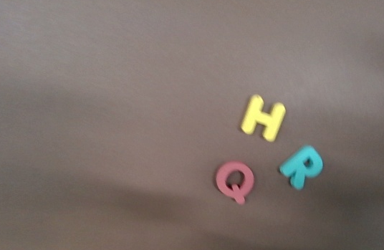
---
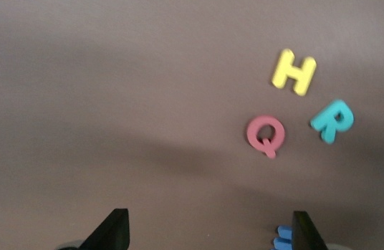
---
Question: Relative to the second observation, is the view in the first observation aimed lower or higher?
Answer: Higher

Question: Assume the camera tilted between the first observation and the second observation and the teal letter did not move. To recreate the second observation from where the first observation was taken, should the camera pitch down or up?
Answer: Down

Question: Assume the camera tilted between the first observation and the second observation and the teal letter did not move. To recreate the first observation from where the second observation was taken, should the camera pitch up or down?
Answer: Up

